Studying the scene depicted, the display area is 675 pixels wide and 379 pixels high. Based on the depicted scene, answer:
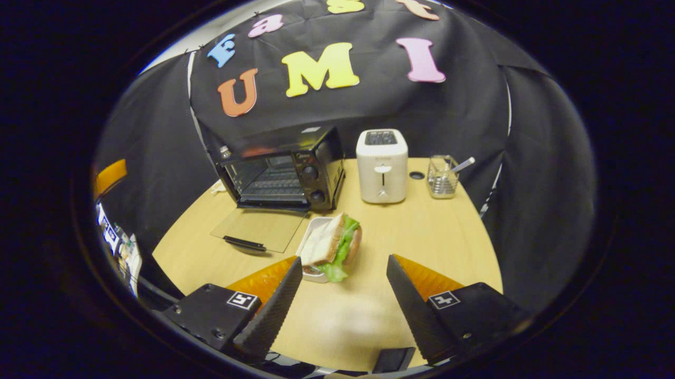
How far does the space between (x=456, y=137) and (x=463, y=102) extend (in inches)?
7.68

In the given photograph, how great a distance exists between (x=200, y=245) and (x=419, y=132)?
963 mm

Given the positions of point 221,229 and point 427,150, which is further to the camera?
point 427,150

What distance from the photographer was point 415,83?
1.631 ft

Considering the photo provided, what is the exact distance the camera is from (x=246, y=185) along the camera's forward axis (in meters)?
0.48

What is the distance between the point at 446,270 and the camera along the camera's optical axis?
237 mm

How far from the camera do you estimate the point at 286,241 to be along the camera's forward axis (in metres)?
0.36

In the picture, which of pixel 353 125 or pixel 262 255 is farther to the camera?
pixel 353 125

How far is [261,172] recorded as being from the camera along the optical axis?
1.791ft

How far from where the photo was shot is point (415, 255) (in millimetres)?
288

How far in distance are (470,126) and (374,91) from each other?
47.4 centimetres

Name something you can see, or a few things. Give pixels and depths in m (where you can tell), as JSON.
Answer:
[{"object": "white toaster", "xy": [381, 166], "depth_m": 0.369}, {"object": "small white tray", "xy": [322, 222]}, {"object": "wire basket", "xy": [442, 178]}, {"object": "sandwich", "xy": [333, 245]}, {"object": "oven", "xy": [285, 168]}]

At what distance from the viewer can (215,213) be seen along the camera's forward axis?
510 millimetres

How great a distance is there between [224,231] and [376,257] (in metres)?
0.44

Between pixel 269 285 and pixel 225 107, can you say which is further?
pixel 225 107

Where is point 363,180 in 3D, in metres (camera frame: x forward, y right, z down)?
(0.410, 0.059, -0.035)

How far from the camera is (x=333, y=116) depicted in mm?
678

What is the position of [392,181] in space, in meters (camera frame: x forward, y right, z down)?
(0.391, 0.126, -0.033)
